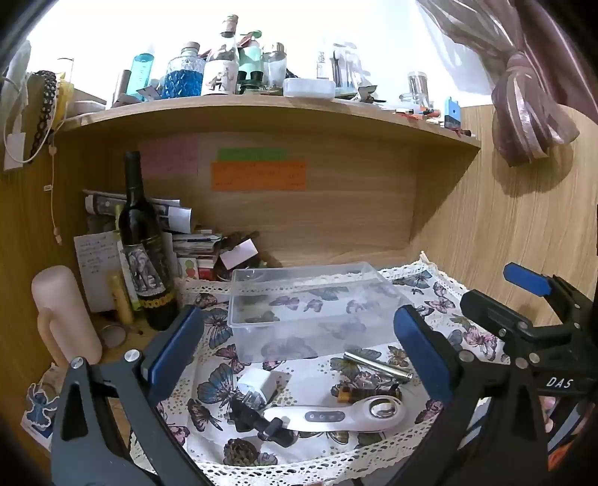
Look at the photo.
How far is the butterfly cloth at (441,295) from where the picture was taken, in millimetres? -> 443 millimetres.
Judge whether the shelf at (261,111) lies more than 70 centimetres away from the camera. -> Nope.
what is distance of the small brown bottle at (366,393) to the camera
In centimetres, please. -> 22.0 centimetres.
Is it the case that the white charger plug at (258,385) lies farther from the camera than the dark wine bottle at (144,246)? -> Nope.
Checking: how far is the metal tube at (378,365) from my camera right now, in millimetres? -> 265 millimetres.
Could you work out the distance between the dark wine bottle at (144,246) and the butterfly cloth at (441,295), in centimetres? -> 58.7 centimetres.
